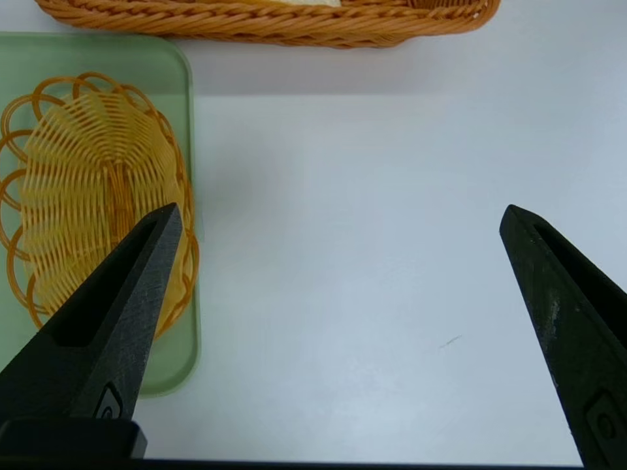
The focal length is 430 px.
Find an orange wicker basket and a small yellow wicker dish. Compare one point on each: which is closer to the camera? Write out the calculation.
Orange wicker basket: at (370, 23), depth ≈ 26.2 cm
Small yellow wicker dish: at (100, 172), depth ≈ 30.2 cm
Comparison: 26.2 < 30.2
Closer to the camera: orange wicker basket
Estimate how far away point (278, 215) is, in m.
0.330
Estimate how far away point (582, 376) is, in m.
0.081
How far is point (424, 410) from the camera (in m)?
0.330
